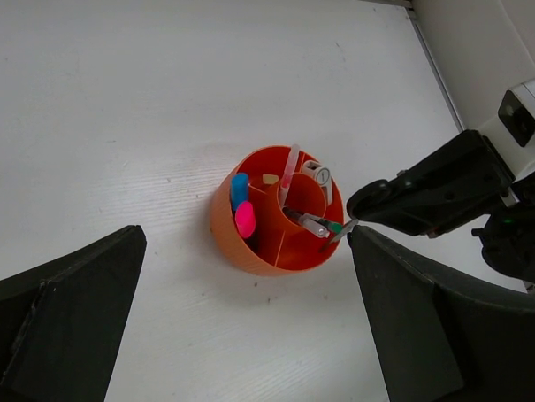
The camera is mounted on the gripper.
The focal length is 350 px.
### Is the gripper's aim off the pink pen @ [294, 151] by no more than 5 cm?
no

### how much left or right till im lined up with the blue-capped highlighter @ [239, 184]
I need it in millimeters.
I'd say 15 mm left.

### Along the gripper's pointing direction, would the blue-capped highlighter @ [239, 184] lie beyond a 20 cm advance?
no

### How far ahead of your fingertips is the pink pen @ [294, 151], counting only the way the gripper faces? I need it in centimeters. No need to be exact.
16 cm forward.

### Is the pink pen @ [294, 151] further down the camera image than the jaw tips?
No.

